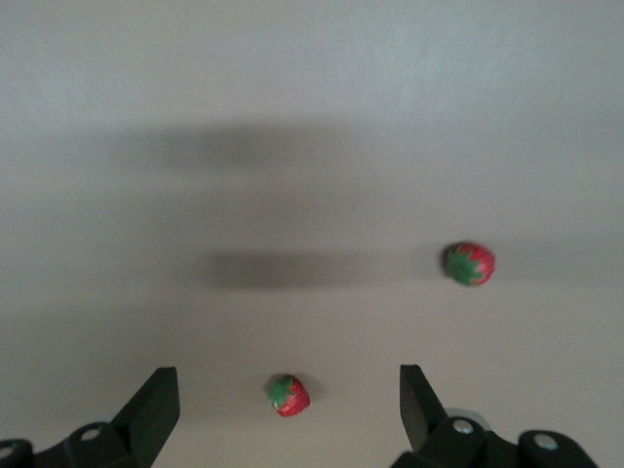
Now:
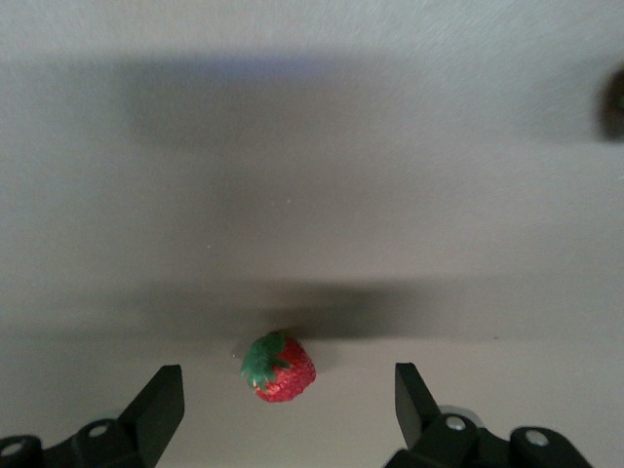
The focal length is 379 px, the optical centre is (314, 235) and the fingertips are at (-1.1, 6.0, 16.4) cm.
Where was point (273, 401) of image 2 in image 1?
[286, 415]
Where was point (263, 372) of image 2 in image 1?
[280, 398]
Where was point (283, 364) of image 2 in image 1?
[291, 393]
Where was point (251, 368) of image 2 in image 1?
[273, 396]
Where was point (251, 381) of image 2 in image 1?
[273, 404]
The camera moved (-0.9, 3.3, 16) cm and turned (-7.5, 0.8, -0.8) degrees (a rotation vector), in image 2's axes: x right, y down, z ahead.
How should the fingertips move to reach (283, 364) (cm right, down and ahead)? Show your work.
Match in image 1: (291, 393)
Lens distortion: small, but there's too little parallax to triangulate reliably
Estimated depth ≈ 18.4 cm
Right of the camera = (x - centre x) × depth / focal length = (283 - 314) × 18.4 / 379 = -1.5 cm
Down from the camera = (y - centre y) × depth / focal length = (364 - 235) × 18.4 / 379 = 6.3 cm
From the fingertips = (right, down, depth) - fingertips = (-1.5, 6.3, 18.4) - (-1.1, 6.0, 16.4) = (-0.4, 0.3, 2.0) cm
Between the fingers? no
